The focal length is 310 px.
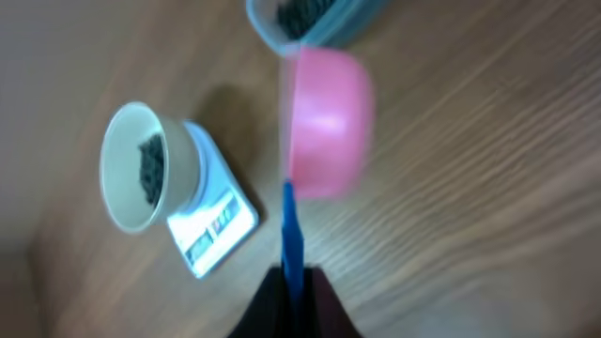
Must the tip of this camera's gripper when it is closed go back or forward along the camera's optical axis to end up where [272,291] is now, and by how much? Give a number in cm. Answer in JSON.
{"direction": "back", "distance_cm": 2.2}

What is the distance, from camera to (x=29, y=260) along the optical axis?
0.90 meters

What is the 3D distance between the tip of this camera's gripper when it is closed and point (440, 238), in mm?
234

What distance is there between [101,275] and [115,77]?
42.4cm

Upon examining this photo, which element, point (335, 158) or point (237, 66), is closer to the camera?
point (335, 158)

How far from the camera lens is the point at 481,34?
0.27 m

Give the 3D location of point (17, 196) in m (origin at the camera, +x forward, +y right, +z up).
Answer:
(0.761, -0.707, -0.071)

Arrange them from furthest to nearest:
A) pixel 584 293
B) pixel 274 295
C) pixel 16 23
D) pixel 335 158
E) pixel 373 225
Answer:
pixel 16 23 → pixel 373 225 → pixel 584 293 → pixel 335 158 → pixel 274 295

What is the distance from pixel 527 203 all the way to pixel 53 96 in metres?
0.80

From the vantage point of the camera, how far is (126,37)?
1.959 feet

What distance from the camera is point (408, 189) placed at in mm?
300

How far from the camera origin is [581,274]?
22.9cm

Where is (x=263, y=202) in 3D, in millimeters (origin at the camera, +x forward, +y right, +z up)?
(402, -45, -45)

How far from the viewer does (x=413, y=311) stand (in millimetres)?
296

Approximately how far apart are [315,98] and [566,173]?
23.5 cm

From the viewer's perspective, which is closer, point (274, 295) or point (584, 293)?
point (274, 295)

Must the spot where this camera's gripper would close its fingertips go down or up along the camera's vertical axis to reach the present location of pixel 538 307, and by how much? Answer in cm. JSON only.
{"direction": "down", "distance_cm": 7.8}

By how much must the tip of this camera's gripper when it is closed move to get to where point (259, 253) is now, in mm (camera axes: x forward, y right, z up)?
(310, -50, -79)

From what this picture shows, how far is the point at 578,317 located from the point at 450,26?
26.0 cm

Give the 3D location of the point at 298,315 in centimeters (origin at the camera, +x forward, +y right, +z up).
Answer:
(7.5, 0.0, -3.7)

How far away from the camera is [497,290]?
0.26 metres

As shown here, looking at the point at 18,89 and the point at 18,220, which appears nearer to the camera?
the point at 18,89

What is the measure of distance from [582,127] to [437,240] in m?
0.14

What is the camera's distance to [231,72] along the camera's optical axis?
438 millimetres

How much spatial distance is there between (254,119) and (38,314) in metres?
0.92

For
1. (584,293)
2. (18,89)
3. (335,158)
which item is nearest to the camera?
(335,158)

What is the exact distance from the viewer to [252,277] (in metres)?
0.41
